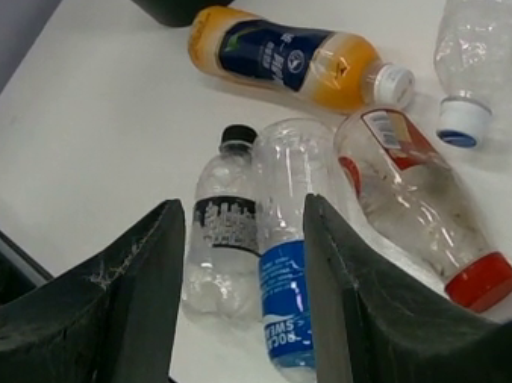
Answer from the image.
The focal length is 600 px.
1. Approach-axis distance from fingertips to the orange bottle near (334,70), please.
23.4 centimetres.
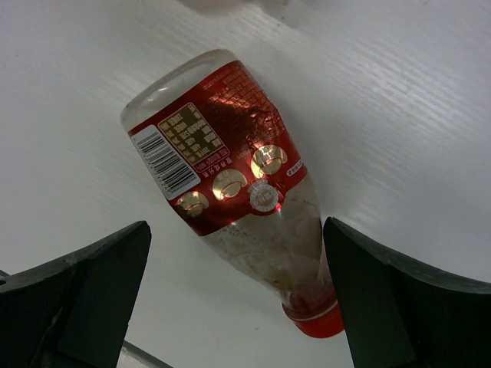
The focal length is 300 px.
2. Approach-axis distance from fingertips to the grimy red-capped bottle near (210,137), please.
0.6 centimetres.
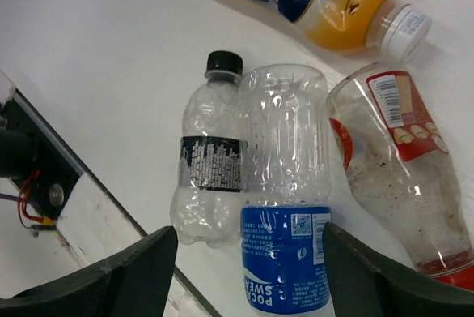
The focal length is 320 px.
3. Approach-axis distance from fingertips to the orange-liquid bottle near (342,22), please.
13.0 centimetres.
